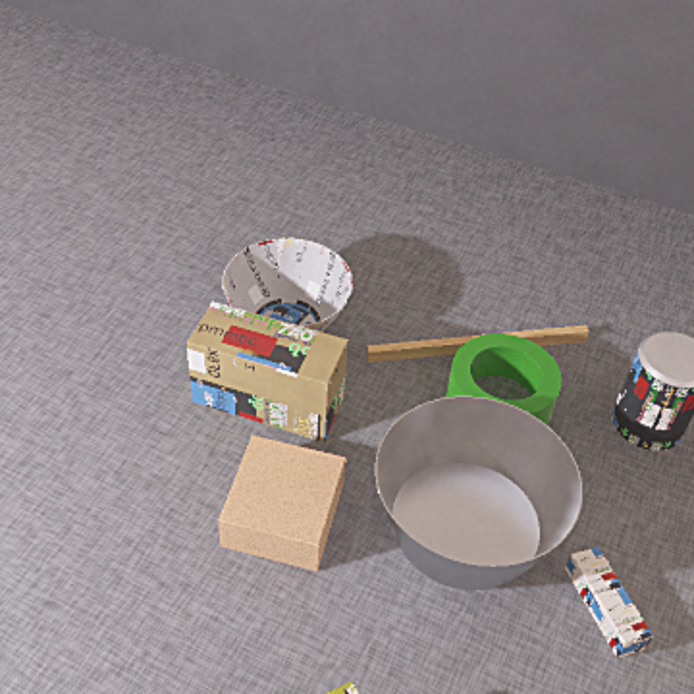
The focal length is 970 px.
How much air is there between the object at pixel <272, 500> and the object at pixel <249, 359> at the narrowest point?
1.8 inches

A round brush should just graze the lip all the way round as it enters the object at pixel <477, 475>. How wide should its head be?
7.3 inches

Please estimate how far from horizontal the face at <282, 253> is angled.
67°

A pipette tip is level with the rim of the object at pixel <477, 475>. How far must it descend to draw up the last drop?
3.1 inches

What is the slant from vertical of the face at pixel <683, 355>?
90°

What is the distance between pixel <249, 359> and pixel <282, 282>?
7.9 inches

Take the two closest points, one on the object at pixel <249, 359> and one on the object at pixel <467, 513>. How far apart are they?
2.9 inches

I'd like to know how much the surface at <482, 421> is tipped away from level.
75°

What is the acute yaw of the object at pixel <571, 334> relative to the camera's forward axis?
77°

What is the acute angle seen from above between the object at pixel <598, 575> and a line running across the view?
70°

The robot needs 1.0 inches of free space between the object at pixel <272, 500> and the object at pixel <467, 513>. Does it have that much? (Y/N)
Y

